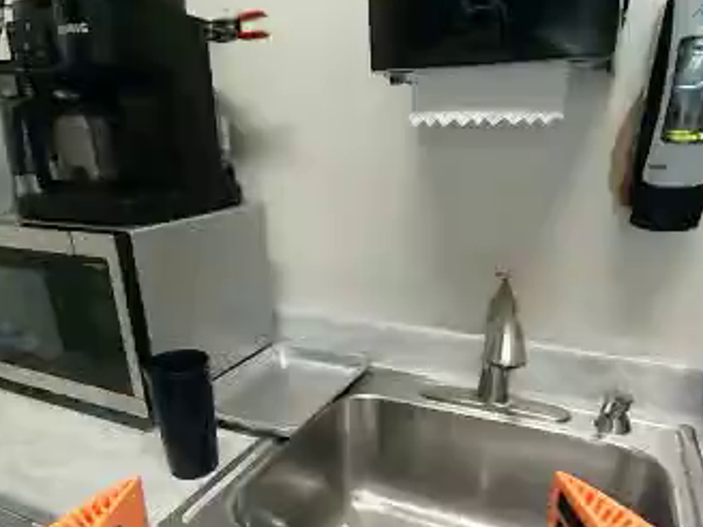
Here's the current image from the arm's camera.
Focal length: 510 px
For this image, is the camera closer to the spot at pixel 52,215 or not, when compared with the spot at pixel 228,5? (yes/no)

yes

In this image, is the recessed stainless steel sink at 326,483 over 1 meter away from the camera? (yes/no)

no

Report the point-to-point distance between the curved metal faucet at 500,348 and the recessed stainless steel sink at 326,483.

0.385 meters

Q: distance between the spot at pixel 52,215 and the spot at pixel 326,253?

0.468 meters

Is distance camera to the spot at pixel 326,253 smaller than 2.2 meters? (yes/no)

yes

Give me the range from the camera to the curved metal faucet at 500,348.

0.642 meters

